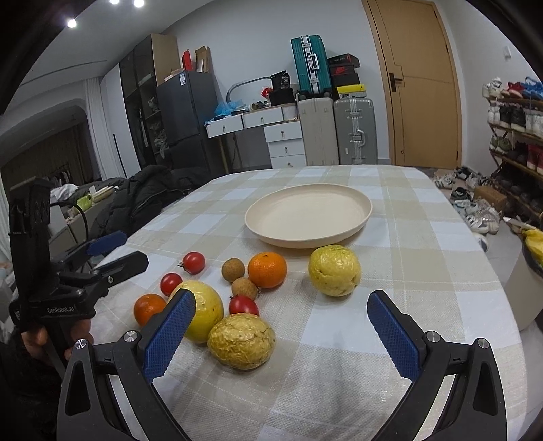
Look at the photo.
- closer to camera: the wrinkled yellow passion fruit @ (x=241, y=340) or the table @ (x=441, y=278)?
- The wrinkled yellow passion fruit
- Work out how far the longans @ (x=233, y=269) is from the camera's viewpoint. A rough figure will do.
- Approximately 219 mm
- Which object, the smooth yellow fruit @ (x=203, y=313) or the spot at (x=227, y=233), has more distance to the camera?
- The spot at (x=227, y=233)
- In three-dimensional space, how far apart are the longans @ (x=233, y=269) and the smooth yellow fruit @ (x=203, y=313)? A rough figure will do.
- Approximately 76 mm
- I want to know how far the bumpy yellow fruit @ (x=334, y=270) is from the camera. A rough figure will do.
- Approximately 165 mm
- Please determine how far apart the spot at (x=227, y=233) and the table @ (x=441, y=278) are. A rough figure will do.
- Approximately 311 mm
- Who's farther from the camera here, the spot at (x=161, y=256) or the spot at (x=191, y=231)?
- The spot at (x=191, y=231)
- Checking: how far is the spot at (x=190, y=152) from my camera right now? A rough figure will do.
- Approximately 2494 mm
